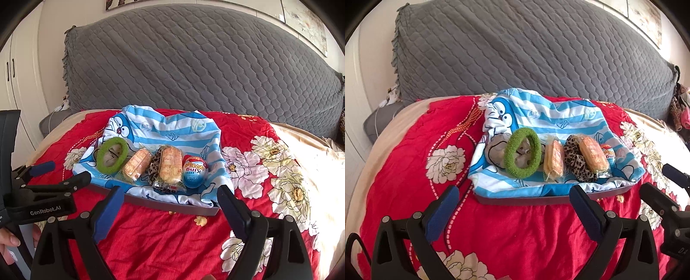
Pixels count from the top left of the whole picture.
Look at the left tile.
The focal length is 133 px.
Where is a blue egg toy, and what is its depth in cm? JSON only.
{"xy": [195, 172], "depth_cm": 22.9}
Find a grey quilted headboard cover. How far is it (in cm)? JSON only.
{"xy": [205, 64], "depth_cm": 46.7}
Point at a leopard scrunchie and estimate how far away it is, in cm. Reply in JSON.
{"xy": [155, 170], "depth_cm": 24.2}
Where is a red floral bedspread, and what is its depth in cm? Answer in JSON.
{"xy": [259, 172], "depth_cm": 25.4}
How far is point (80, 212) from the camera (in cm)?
21.0
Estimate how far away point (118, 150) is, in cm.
29.2
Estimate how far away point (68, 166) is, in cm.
29.4
